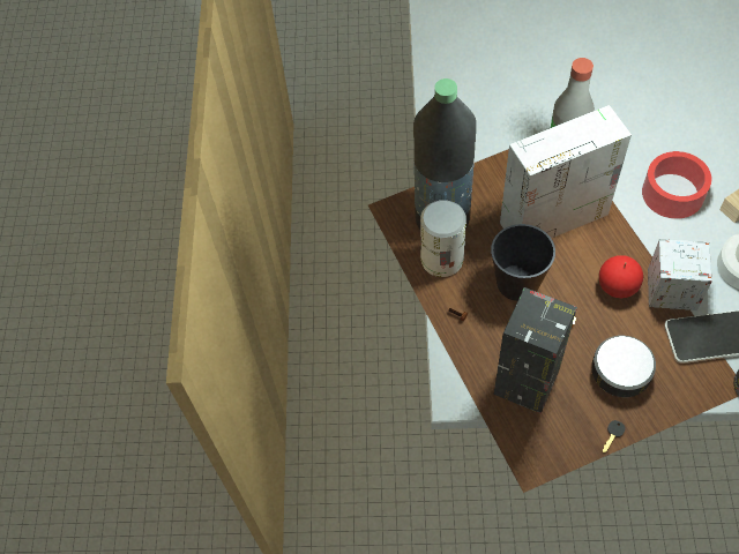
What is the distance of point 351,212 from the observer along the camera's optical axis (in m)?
2.586

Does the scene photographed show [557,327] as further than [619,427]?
No

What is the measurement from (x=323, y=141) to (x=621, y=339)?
1.467 metres

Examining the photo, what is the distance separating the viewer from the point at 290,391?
91.95 inches

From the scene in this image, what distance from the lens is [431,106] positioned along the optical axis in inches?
52.34

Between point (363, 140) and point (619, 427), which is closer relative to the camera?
point (619, 427)

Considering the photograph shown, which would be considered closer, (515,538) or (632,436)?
(632,436)

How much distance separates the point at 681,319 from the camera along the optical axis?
1.450 metres

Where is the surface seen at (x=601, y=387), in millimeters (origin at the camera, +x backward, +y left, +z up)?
(-1404, -330, -157)

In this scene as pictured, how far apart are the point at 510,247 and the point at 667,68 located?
488mm

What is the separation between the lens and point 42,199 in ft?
8.733

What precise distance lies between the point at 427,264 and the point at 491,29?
0.524 m

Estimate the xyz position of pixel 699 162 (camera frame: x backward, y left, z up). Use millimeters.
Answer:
(-1540, -513, 179)

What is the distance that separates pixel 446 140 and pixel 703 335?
477 mm

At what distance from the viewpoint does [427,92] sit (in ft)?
5.583

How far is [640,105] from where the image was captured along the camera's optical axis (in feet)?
5.455

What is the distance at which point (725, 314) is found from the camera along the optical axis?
1.450m
